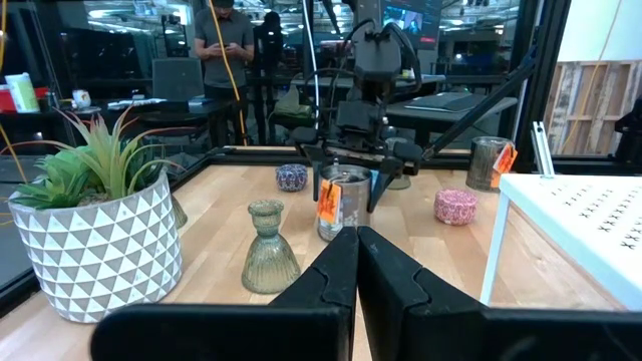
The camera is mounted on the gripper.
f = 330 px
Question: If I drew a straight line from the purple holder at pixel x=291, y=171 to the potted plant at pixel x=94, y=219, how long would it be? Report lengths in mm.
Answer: 378 mm

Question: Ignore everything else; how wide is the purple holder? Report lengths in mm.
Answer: 58 mm

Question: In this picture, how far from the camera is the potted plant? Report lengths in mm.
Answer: 283 mm

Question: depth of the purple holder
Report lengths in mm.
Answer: 631 mm

